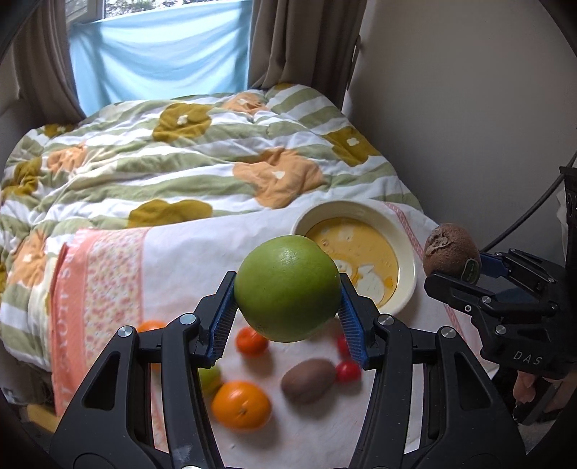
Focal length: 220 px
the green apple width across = 4.7 cm
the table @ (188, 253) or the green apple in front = the green apple
